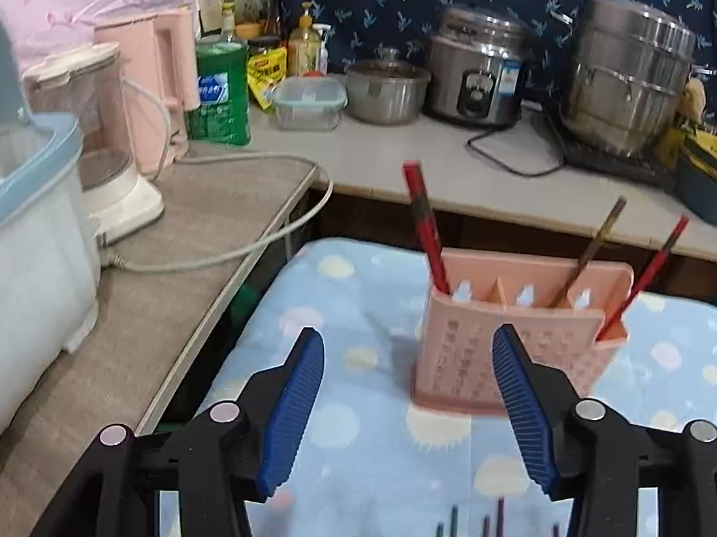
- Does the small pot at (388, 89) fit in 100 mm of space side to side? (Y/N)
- N
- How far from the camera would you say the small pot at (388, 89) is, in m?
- 0.782 m
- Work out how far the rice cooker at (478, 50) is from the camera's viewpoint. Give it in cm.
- 76.1 cm
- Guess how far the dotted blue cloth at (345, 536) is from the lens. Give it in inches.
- 9.6 in
